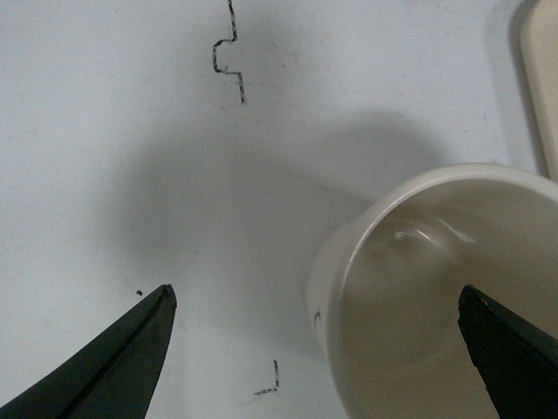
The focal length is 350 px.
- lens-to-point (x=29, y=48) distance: 185 millimetres.
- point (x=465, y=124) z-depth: 194 millimetres.
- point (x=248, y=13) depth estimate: 195 millimetres.
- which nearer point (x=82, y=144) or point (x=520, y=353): Point (x=520, y=353).
